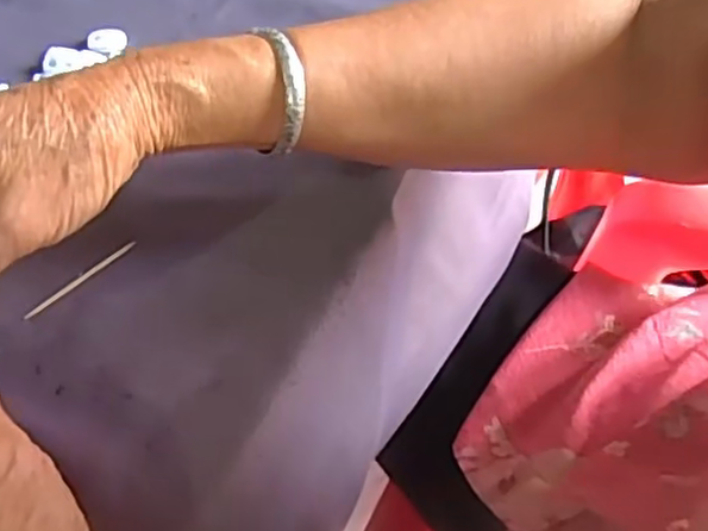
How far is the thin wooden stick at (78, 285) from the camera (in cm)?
36.9
